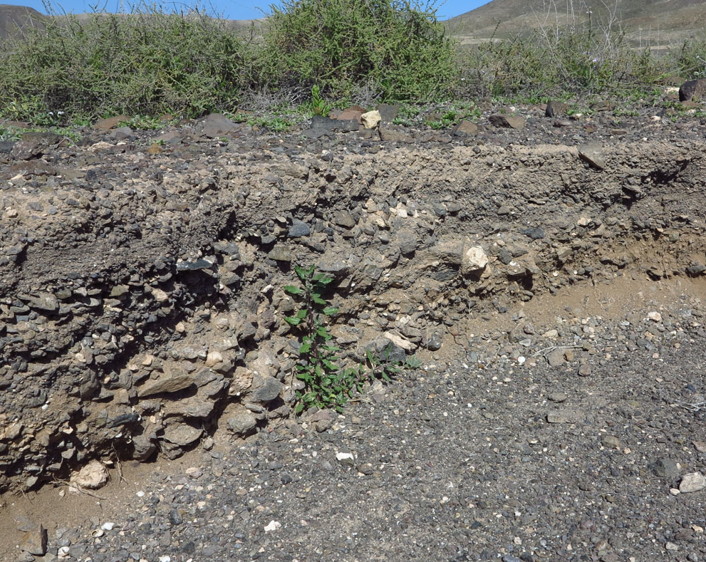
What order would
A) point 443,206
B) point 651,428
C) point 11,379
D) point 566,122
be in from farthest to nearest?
1. point 566,122
2. point 443,206
3. point 651,428
4. point 11,379

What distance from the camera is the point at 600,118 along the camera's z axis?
16.8 feet

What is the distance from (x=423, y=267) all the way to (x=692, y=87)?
3.51 metres

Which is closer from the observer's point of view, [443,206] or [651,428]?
[651,428]

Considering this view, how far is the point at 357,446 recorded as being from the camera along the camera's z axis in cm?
345

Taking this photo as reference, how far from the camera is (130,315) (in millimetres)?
3049

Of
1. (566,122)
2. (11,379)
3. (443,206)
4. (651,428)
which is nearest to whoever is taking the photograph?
(11,379)

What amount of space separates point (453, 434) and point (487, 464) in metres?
0.31

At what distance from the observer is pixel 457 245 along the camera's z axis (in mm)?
4131

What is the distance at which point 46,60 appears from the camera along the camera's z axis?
5144 mm

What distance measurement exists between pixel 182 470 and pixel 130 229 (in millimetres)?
1284

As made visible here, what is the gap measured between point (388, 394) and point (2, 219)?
7.61 ft

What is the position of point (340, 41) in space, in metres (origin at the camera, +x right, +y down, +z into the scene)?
(-0.11, -2.10, 5.39)

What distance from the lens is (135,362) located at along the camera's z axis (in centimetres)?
310

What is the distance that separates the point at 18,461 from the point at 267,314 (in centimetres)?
143

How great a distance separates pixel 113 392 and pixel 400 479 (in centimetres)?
149

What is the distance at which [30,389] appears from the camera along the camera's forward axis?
2780 millimetres

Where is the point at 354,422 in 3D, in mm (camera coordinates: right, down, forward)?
(7, 815, 3624)

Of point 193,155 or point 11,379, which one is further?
point 193,155

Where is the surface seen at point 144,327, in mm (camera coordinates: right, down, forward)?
(-1047, 232, 3105)

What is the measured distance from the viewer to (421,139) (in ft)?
14.4

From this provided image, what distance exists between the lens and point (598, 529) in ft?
9.25

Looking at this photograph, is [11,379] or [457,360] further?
[457,360]
